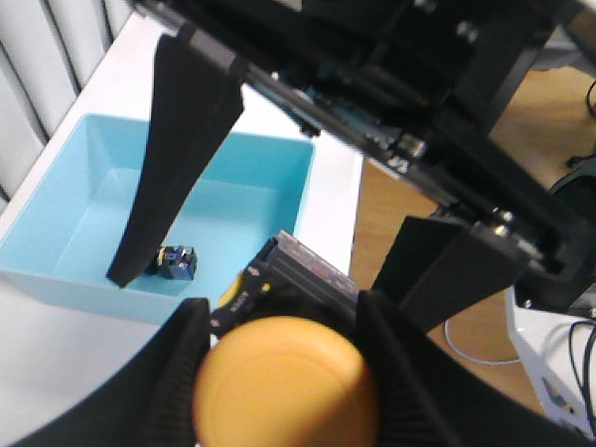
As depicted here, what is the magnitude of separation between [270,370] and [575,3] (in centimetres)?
10.8

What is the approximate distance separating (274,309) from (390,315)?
1.23 inches

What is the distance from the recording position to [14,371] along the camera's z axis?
0.556 m

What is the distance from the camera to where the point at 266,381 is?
0.092m

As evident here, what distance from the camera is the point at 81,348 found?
56.9cm

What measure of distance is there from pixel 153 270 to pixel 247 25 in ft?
1.676

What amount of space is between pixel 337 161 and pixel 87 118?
0.347 m

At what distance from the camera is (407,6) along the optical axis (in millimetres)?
116

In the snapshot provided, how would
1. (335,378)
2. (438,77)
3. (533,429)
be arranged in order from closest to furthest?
(533,429) → (335,378) → (438,77)

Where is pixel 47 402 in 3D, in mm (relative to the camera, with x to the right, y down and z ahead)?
(-269, 192, 537)

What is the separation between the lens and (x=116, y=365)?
558 mm

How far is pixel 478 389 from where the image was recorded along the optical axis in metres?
0.076

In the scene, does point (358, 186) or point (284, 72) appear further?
point (358, 186)

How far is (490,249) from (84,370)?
53.3 cm

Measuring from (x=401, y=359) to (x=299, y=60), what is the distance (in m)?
0.082

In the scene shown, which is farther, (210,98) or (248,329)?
(210,98)

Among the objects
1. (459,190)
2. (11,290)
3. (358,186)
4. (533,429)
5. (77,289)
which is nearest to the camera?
(533,429)

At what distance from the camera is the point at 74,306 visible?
1.907ft

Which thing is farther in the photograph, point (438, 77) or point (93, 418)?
point (438, 77)

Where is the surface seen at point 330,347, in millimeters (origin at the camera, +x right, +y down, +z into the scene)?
(6, 24, 95)

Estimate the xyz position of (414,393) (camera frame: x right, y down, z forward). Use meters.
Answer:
(0.018, 0.026, 0.077)

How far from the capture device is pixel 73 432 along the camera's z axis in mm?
66

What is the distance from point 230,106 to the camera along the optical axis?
125 millimetres
